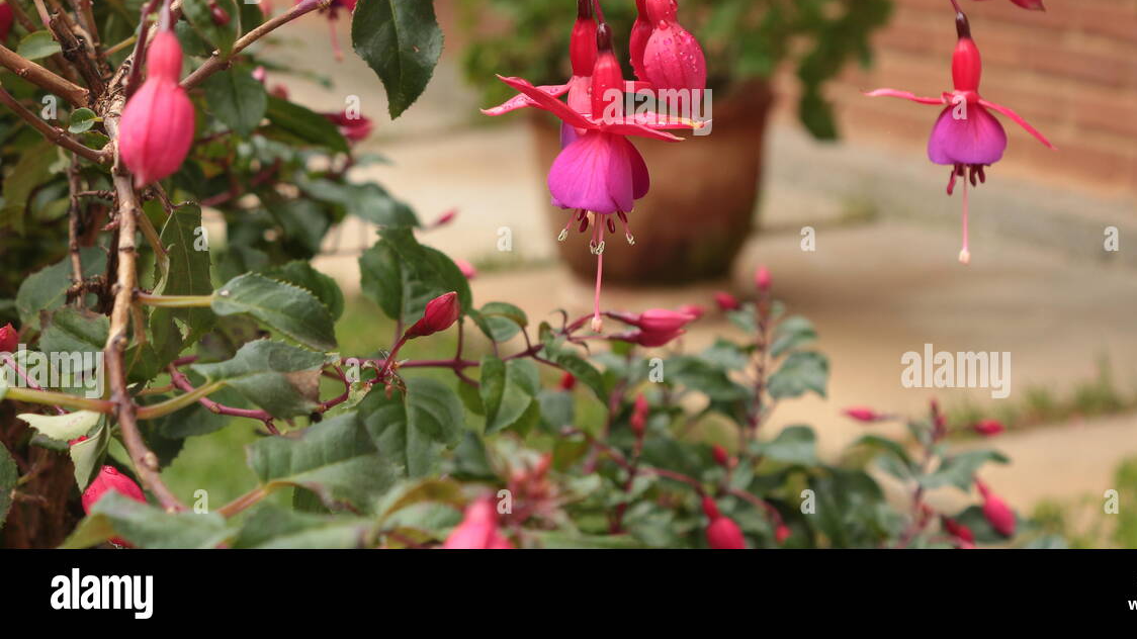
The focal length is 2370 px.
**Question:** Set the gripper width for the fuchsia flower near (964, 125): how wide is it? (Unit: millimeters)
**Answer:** Roughly 51mm.

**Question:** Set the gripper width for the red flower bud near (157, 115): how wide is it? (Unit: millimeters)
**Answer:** Roughly 16mm.

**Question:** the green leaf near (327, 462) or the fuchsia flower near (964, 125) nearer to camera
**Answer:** The green leaf.

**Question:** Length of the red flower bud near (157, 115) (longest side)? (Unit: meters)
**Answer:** Roughly 0.034m.

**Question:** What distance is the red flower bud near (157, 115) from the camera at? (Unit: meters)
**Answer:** Roughly 0.524m.

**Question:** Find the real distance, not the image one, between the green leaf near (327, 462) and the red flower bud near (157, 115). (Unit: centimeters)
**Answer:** Roughly 10.2cm.

